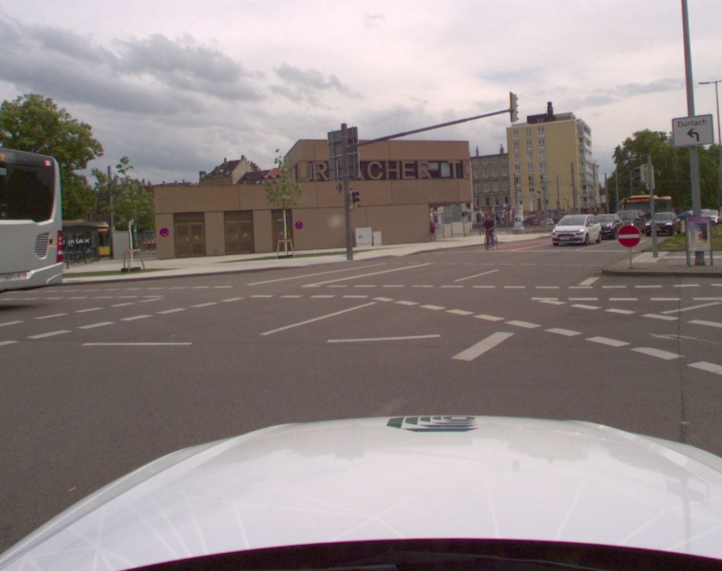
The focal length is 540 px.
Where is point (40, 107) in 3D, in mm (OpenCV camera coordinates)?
(-39889, -22562, 70786)

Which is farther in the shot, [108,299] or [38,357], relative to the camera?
[108,299]

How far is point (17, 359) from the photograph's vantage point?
7.08 meters

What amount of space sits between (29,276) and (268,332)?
6.47 meters

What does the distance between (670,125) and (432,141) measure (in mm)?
27054

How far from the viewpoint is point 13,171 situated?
36.7 feet

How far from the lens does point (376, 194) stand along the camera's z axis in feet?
125

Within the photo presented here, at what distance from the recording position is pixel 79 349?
7.51m

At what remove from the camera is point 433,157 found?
3894 cm

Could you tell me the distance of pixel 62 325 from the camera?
9.58 m

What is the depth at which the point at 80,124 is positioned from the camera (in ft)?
247

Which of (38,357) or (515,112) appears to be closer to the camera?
(38,357)

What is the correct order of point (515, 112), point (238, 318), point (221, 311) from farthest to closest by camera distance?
point (515, 112), point (221, 311), point (238, 318)

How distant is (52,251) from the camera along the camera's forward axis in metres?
12.0

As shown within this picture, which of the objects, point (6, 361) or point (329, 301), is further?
point (329, 301)

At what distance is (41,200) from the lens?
11.6 m

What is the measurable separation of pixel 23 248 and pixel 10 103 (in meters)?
71.9

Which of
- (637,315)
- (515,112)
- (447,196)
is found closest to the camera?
(637,315)

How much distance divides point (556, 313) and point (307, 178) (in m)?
30.4

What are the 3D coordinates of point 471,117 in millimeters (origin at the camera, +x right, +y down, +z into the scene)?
(4545, -6687, 20707)

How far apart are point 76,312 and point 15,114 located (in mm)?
71384

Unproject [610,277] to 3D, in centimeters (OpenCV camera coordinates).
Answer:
(617, -19, 1261)

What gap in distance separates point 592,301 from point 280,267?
14031mm
